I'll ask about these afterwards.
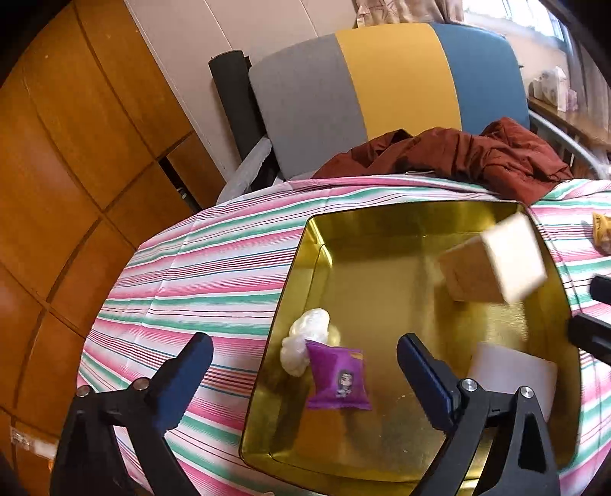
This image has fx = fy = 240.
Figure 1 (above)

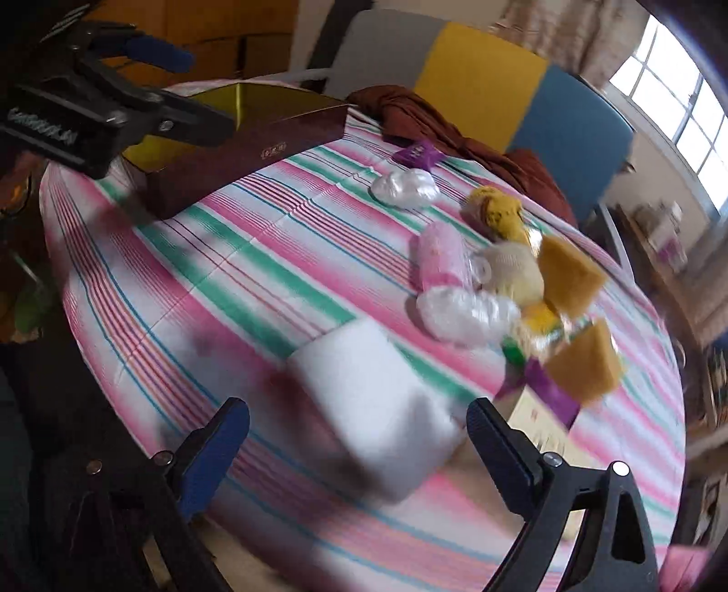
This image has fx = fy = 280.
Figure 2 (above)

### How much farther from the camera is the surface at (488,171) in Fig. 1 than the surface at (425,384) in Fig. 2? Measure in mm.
72

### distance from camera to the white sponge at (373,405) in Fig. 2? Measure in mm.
137

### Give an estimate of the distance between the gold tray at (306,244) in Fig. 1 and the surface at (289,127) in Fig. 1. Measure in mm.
729

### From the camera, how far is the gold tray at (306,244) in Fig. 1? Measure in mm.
271

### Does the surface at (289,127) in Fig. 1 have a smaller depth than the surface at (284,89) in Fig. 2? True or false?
false

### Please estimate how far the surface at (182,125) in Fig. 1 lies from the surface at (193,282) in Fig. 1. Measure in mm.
1093

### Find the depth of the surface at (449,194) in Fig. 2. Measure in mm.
317

